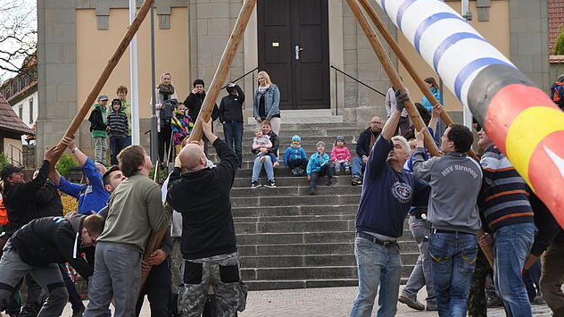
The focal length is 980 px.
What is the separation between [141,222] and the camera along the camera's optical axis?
8.19m

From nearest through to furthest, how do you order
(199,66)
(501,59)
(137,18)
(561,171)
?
(561,171) < (501,59) < (137,18) < (199,66)

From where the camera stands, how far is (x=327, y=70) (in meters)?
26.1

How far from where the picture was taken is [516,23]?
26.5 m

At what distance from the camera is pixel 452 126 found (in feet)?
26.8

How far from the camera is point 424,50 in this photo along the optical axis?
7.96 feet

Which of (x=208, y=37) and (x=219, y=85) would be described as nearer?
(x=219, y=85)

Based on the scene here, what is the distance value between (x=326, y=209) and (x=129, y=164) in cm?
1030

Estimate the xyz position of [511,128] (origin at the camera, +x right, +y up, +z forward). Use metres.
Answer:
(0.40, 0.05, 1.71)

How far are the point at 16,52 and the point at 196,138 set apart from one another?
31.5m

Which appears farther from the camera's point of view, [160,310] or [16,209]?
[16,209]

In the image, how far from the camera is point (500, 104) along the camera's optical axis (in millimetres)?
1791

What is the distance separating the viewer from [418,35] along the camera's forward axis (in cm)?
250

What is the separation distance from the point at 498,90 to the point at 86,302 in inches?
538

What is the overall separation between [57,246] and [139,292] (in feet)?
3.04

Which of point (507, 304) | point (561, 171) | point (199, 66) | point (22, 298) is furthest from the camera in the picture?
point (199, 66)

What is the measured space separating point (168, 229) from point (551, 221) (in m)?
3.29

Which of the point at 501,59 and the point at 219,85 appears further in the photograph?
the point at 219,85

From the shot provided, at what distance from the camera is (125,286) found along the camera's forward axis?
8.04 m

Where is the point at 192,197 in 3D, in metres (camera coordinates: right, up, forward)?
(-0.70, -0.31, 7.64)

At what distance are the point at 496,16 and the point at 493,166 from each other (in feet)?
63.7

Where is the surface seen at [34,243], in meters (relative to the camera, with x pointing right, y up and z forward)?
(-2.27, -0.78, 8.99)

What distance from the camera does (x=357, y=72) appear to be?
25.7 m
